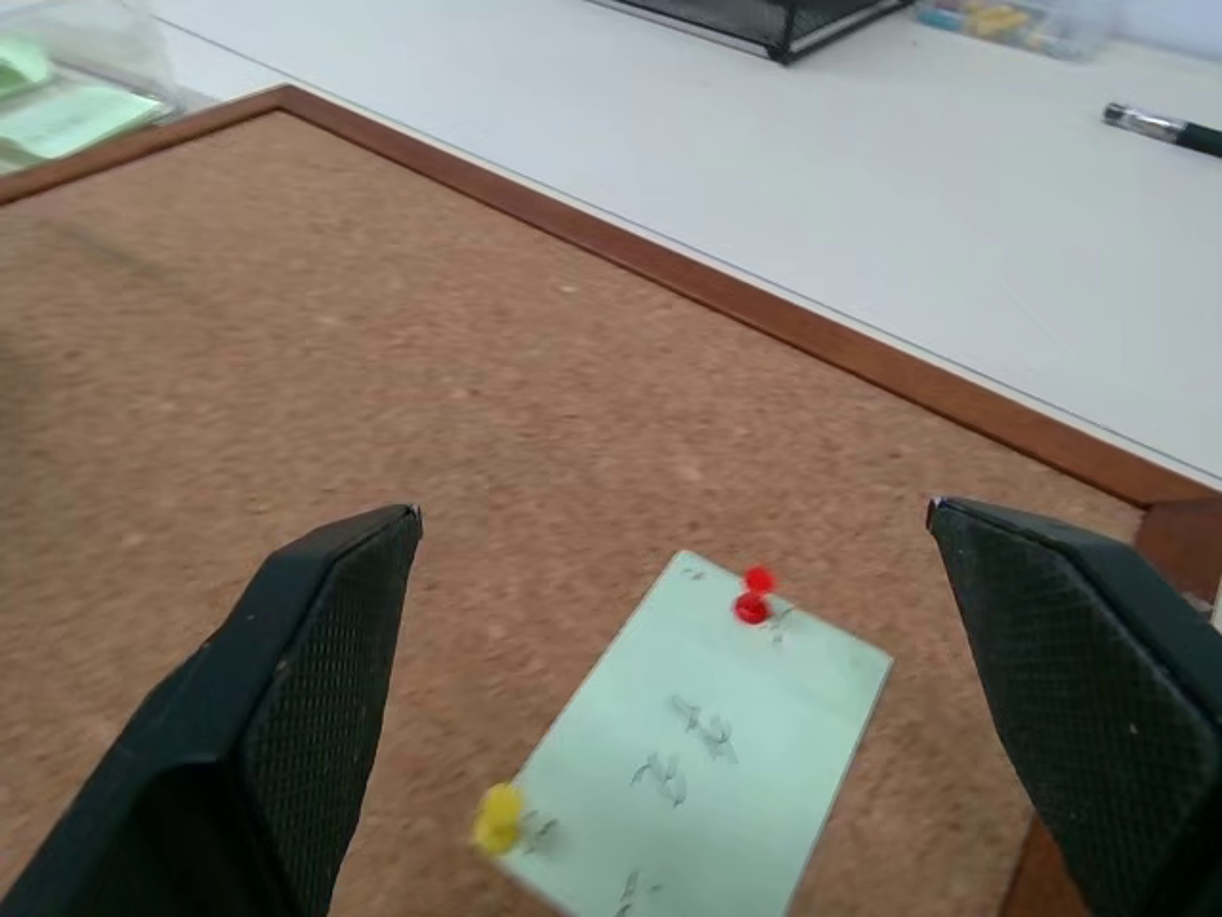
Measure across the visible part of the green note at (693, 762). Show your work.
True size ~ 5.0 cm
Edge pixels: (580, 687), (815, 843)
Size in the image = sqrt((815 - 580)**2 + (843 - 687)**2) = 282 px
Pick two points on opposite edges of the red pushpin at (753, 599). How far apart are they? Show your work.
True size ~ 1.3 cm
Edge pixels: (752, 624), (756, 568)
Size in the image = sqrt((756 - 752)**2 + (624 - 568)**2) = 56 px
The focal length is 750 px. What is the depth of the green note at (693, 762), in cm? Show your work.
Depth = focal length * true size / size in the image = 750 * 5.0 / 282 = 13.3 cm
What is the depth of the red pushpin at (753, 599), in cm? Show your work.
Depth = focal length * true size / size in the image = 750 * 1.3 / 56 = 17.4 cm
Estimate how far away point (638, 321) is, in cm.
23.0
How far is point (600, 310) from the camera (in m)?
0.23
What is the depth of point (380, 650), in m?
0.09
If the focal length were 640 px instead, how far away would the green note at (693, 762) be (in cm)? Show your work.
Depth = focal length * true size / size in the image = 640 * 5.0 / 282 = 11.3 cm
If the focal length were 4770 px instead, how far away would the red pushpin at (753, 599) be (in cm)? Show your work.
Depth = focal length * true size / size in the image = 4770 * 1.3 / 56 = 110.7 cm
